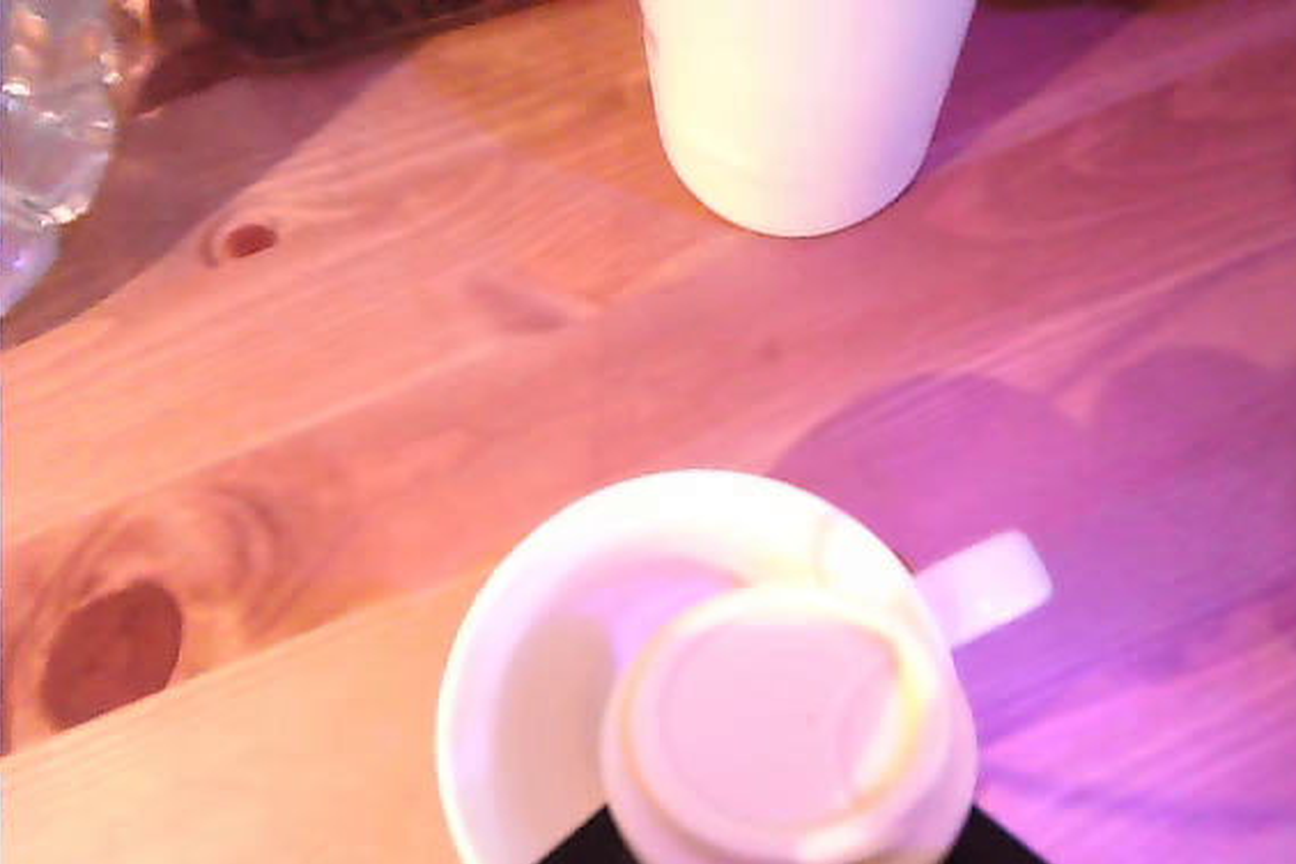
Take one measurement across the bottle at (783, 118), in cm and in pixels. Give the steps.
True size ~ 6.1 cm
Opposite edges: (658, 118), (936, 118)
Size in pixels = 936 - 658 = 278 px
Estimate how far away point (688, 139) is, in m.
0.232
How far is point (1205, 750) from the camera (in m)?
0.237
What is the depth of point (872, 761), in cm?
9.0
